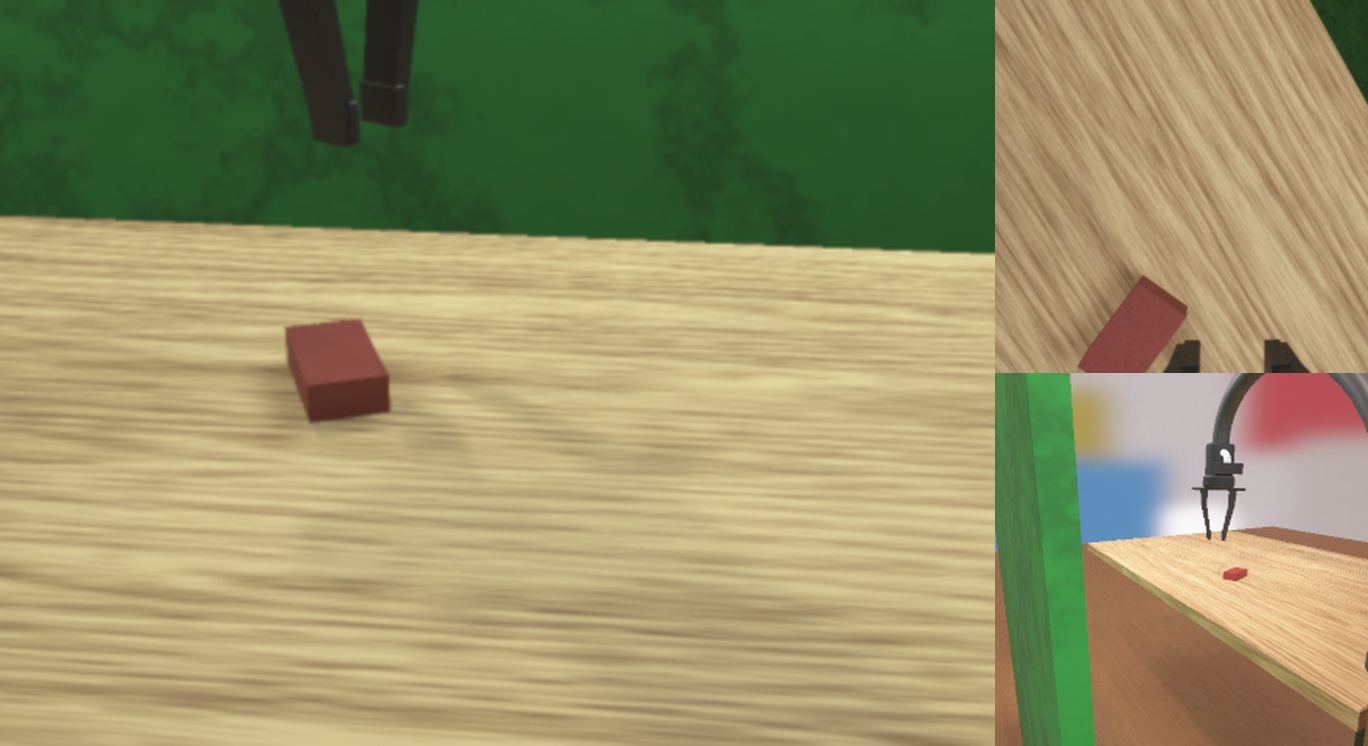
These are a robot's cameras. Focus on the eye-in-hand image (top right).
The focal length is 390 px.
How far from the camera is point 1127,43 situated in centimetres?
25.8

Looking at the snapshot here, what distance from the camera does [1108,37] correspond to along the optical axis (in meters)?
0.26

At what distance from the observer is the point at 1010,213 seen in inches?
10.55

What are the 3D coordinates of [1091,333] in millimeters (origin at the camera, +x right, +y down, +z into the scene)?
(-59, 99, 270)

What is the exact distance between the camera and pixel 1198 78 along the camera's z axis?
257 mm

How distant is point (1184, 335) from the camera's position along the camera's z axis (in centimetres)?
26.8

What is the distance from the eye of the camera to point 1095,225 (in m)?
0.27

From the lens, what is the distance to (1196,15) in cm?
25.5

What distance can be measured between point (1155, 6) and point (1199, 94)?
6.2 centimetres

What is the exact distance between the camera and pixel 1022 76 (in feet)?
0.86

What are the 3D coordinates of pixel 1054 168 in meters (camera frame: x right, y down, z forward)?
(-0.082, -0.012, 0.265)

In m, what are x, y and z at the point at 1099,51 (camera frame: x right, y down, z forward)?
(-0.052, -0.087, 0.259)

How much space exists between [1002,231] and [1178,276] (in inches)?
4.64

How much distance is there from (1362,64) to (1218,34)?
27.51 inches

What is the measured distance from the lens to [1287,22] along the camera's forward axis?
253 mm
